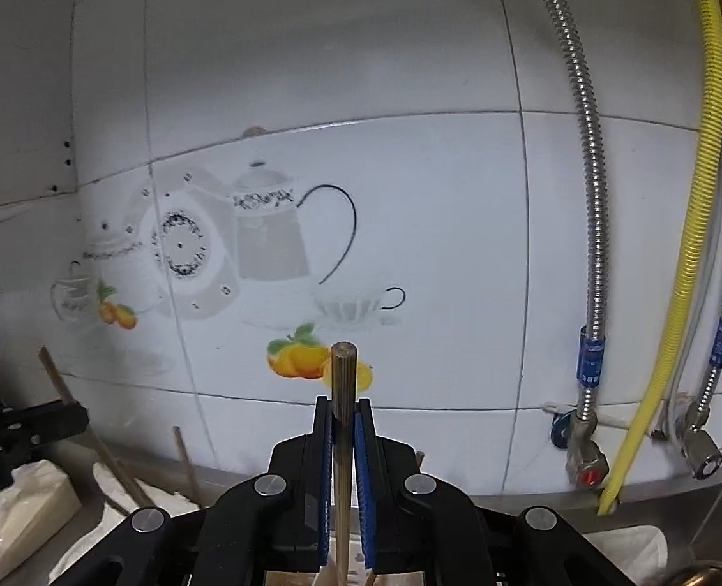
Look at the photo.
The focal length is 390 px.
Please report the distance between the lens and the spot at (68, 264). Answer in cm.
39 cm
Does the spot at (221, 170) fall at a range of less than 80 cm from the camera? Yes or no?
Yes
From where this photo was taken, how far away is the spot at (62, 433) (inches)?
6 in
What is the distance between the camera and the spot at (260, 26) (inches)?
11 in
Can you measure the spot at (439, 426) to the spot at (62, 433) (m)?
0.31 m
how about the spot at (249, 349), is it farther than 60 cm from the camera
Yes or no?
No
